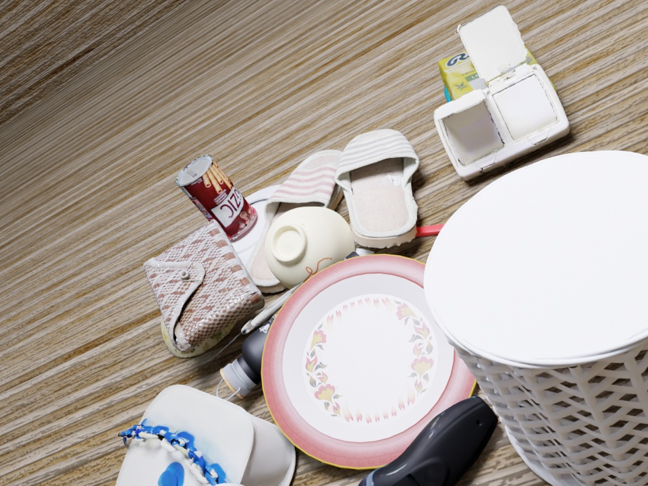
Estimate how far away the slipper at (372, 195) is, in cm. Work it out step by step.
Opposite edges: (378, 129), (378, 249)
Real size parallel to the image plane ≈ 16.1 cm
Apparent size = 249 - 129 = 120 px
Focal length ≈ 620 px
Distance from the camera = focal length * real size / apparent size = 620 * 16.1 / 120 = 83.2 cm
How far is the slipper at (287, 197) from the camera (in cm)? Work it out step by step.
Opposite edges: (338, 149), (254, 282)
Real size parallel to the image plane ≈ 22.9 cm
Apparent size = sqrt((338 - 254)^2 + (282 - 149)^2) = 157 px
Distance from the camera = focal length * real size / apparent size = 620 * 22.9 / 157 = 90.4 cm
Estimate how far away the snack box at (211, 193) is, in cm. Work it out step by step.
Opposite edges: (188, 164), (246, 234)
Real size parallel to the image plane ≈ 14.2 cm
Apparent size = sqrt((246 - 188)^2 + (234 - 164)^2) = 91 px
Distance from the camera = focal length * real size / apparent size = 620 * 14.2 / 91 = 96.7 cm
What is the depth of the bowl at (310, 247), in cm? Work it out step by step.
Opposite edges: (267, 263), (346, 221)
Real size parallel to the image plane ≈ 11.2 cm
Apparent size = sqrt((346 - 267)^2 + (263 - 221)^2) = 89 px
Distance from the camera = focal length * real size / apparent size = 620 * 11.2 / 89 = 78.0 cm
